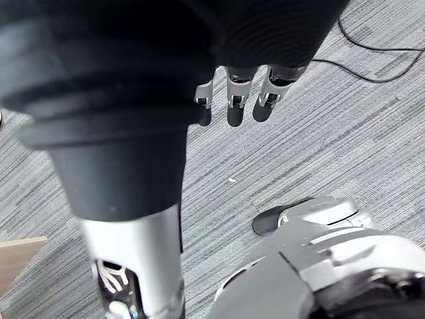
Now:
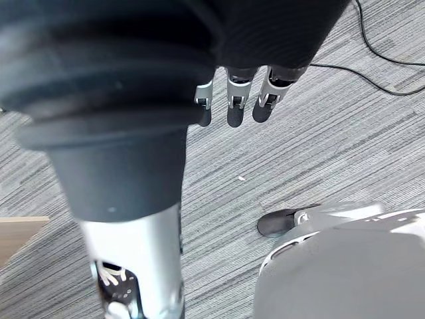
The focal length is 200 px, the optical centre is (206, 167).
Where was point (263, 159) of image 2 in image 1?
[252, 159]
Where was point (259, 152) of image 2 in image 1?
[247, 152]
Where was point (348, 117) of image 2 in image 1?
[331, 110]
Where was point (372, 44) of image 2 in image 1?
[350, 34]
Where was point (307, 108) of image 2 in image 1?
[290, 104]
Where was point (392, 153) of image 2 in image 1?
[378, 141]
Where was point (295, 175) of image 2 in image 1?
[283, 172]
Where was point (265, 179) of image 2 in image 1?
[255, 178]
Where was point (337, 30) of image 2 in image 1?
hidden
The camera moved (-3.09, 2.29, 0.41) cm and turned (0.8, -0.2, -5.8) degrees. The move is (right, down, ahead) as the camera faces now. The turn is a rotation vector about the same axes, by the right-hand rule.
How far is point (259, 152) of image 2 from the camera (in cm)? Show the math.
Match in image 1: (247, 152)
Lens distortion: small
With the camera's turn undone = (247, 152) rotated by (-0.8, 0.2, 5.8) degrees = (249, 159)
Disparity in x = 249 − 259 = -10 px
Pixels from centre = 249 − 206 = 43 px
Depth = (focal length × move right − pixels from centre × move ahead) ÷ disparity = (200 × (-3.09) − 43 × 0.41) ÷ (-10) = (-618 − 17.63) ÷ (-10) = -635.63 ÷ (-10) = 63.6 cm
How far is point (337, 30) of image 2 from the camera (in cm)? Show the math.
Match in image 1: hidden, so can't triangulate
Depth ≈ 62.8 cm
